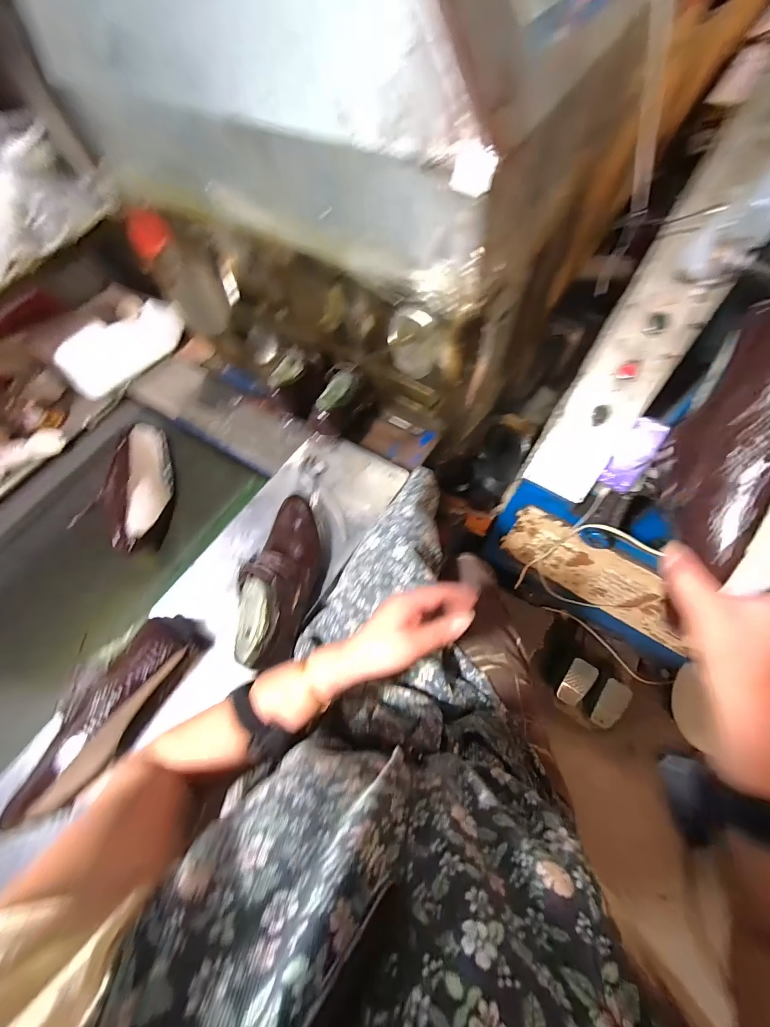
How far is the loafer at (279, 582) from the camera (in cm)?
55.7
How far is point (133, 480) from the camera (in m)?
0.656
